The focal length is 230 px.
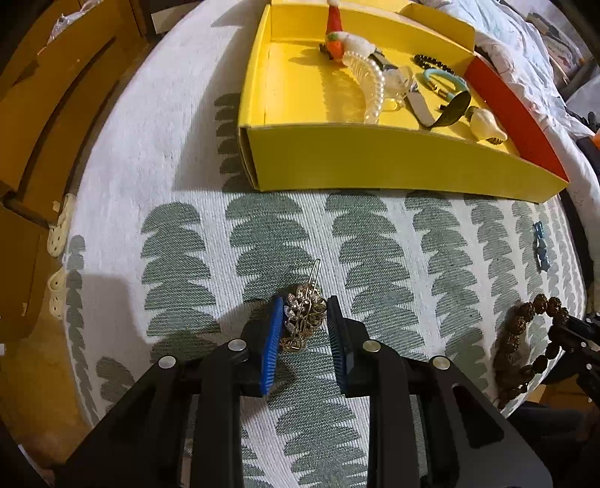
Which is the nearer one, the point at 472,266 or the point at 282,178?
the point at 282,178

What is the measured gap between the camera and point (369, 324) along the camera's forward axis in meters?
0.133

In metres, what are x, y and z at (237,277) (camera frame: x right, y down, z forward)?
(-0.036, 0.019, 0.129)

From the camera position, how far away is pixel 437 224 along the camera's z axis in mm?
155

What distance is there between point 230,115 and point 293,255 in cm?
11.9

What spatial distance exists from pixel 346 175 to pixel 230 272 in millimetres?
88

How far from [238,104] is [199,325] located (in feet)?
0.533

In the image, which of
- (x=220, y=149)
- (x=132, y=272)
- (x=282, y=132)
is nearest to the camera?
(x=282, y=132)

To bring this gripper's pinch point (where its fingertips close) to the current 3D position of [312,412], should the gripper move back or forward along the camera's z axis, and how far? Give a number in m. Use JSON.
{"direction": "back", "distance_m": 0.023}

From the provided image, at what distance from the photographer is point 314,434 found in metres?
0.101

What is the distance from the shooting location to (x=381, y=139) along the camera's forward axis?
0.329ft

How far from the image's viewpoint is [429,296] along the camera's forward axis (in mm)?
142

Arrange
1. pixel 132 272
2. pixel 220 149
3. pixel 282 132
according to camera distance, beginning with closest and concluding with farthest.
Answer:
pixel 282 132, pixel 132 272, pixel 220 149

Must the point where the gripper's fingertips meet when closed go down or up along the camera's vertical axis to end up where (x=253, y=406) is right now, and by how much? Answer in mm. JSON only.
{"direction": "down", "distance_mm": 56}

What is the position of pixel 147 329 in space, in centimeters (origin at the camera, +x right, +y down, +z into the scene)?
(-9.2, 5.1, 11.0)

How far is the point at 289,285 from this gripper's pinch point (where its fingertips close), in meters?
0.013

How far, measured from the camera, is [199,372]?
2.53 inches

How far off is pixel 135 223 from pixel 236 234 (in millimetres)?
76

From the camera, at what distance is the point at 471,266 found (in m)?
0.149

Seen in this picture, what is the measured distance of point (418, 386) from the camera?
0.060 meters

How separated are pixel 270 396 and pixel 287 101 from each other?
208mm

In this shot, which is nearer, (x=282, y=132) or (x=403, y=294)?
(x=282, y=132)

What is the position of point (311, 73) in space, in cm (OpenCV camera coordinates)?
(1.0, -16.7, 18.1)

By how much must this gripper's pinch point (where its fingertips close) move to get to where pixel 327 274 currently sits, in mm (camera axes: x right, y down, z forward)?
(16, -17, 7)

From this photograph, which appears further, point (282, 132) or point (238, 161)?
point (238, 161)

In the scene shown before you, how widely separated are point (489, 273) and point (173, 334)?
238 millimetres

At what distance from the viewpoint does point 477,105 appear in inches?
7.97
